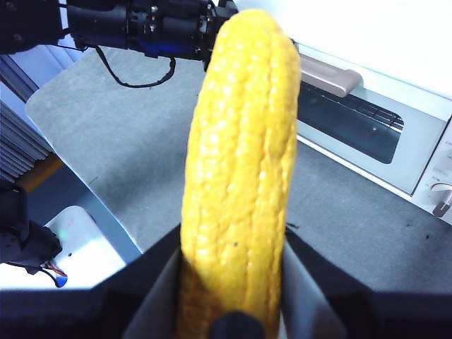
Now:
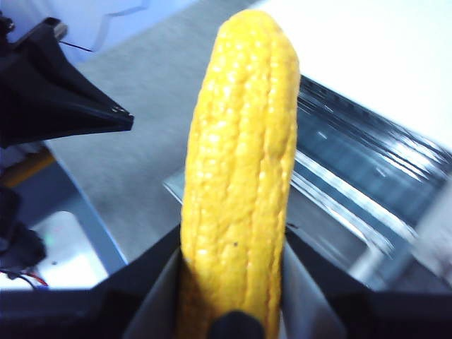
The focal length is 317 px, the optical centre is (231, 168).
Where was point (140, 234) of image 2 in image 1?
[148, 218]
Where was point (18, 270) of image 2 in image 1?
[38, 264]
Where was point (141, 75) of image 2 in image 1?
[132, 67]
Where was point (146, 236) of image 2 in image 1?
[154, 220]
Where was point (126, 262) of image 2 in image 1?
[138, 246]
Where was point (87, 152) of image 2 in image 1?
[89, 147]
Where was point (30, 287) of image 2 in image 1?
[50, 280]
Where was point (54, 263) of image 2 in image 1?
[70, 254]
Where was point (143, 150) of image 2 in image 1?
[142, 139]
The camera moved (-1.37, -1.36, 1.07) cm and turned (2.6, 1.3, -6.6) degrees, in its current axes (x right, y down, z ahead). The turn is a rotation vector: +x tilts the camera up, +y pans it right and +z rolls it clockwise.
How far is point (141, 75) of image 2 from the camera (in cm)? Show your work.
Same point in image 1: (132, 67)
Lens distortion: small
Corrected for the turn = (132, 67) rotated by (-2.6, -1.3, 6.6) degrees = (137, 71)
Shift in x = 137 − 141 = -4 px, too small to triangulate
Estimated depth ≈ 69.6 cm
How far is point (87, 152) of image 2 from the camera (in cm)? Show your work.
Same point in image 1: (89, 147)
Lens distortion: small
Corrected for the turn = (89, 147) rotated by (-2.6, -1.3, 6.6) degrees = (83, 145)
Shift in y = 145 − 152 = -7 px, too small to triangulate
Estimated depth ≈ 58.2 cm
